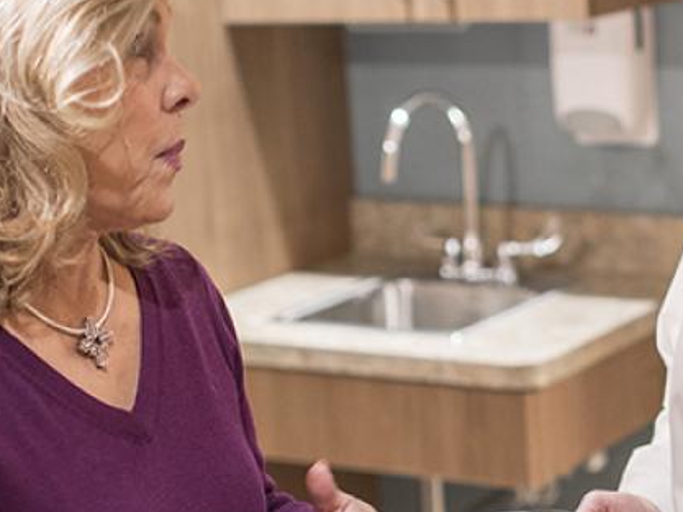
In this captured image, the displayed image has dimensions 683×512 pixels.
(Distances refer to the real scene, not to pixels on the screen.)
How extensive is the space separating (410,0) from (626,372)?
675 millimetres

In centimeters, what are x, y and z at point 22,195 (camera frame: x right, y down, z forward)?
(-23, -4, 157)

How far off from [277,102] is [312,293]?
1.11 ft

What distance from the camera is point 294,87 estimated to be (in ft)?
11.9

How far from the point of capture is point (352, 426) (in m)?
3.18

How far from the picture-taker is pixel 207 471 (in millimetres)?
1669

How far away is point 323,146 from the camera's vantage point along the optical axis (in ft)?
12.1

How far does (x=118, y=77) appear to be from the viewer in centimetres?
158

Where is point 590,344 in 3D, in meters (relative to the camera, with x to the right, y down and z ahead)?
(0.38, 0.13, 3.10)

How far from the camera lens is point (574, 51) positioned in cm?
334

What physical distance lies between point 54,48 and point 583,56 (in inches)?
74.7

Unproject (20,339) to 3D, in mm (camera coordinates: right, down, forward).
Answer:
(-237, 64, 1587)

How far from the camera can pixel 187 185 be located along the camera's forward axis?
11.2 ft

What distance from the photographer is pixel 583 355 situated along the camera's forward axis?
10.1ft

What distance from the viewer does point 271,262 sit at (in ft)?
11.9

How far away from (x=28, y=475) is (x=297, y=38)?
7.04 ft
